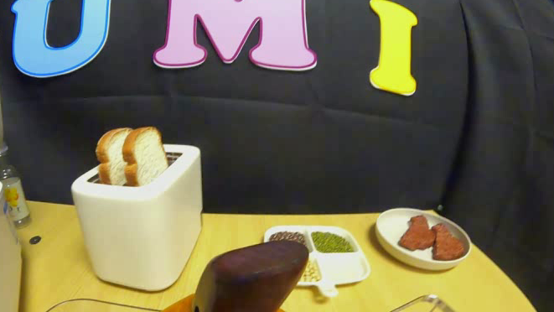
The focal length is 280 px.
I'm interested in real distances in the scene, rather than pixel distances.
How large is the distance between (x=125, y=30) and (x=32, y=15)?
282 millimetres

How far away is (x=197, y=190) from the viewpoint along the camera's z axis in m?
0.405

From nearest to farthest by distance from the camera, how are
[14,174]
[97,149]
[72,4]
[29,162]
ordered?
[97,149]
[14,174]
[72,4]
[29,162]

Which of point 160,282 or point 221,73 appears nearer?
point 160,282

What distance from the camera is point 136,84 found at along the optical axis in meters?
0.503

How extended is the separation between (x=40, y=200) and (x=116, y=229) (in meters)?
0.502

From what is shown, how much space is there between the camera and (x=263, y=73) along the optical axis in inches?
22.50

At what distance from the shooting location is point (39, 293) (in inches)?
7.92

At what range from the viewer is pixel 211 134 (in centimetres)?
57.6

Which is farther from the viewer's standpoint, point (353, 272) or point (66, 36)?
point (66, 36)

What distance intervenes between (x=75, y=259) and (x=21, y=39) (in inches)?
23.79

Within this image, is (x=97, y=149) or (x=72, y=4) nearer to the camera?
(x=97, y=149)

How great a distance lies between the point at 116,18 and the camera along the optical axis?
44.6 centimetres

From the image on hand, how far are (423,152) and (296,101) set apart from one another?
0.449m

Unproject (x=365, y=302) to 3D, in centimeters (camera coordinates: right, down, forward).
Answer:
(12.7, 20.8, 29.2)

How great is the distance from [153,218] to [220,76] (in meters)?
0.401

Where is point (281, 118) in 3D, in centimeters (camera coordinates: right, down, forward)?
(1.1, -9.5, 60.7)

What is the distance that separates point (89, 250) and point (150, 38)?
48.8cm

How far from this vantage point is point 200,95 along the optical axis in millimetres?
549

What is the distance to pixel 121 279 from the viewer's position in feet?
0.862

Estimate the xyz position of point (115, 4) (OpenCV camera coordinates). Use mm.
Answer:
(-331, -403, 434)

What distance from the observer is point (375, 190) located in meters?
0.730

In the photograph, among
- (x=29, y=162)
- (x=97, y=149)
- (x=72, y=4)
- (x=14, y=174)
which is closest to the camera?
(x=97, y=149)
